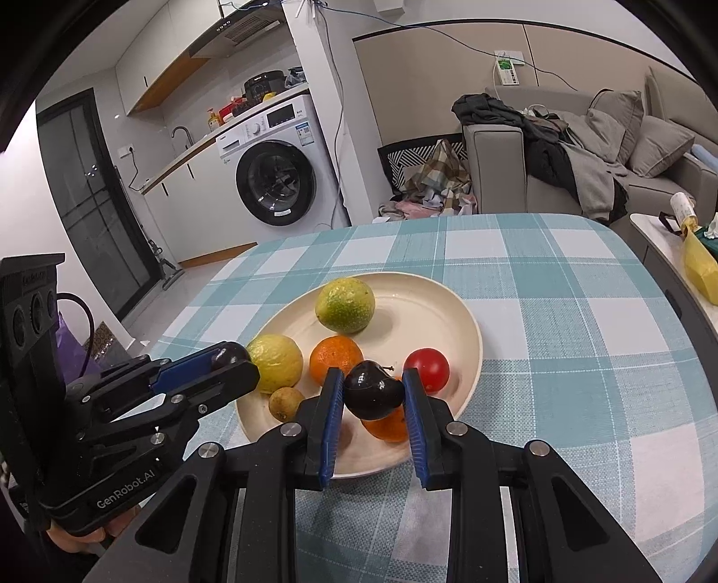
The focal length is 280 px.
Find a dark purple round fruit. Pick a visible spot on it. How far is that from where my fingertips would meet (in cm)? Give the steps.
Where the fingertips would meet: pixel (374, 387), depth ≈ 12.9 cm
Dark purple round fruit: pixel (372, 393), depth ≈ 11.2 cm
Ahead = object depth − fingertip depth = 11.2 − 12.9 = -1.7 cm
Right of the fingertips ≈ -0.1 cm
Down from the fingertips ≈ -0.2 cm
Distance = √(ahead² + right² + down²) = √((-1.7)² + (-0.1)² + (-0.2)²) = 1.7 cm
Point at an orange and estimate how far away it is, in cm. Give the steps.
Location: (335, 351)
Edges: (309, 368), (358, 347)
Apparent size = √((358 − 309)² + (368 − 347)²) = 53 px
Actual size ≈ 3.9 cm
Distance = focal length × actual size / apparent size = 280 × 3.9 / 53 = 20.6 cm
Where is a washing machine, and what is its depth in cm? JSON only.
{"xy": [275, 152], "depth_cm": 108.9}
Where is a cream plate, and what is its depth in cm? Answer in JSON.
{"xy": [417, 314], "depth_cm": 24.0}
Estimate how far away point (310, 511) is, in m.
0.14
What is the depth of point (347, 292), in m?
0.22
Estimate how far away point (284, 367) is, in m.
0.19
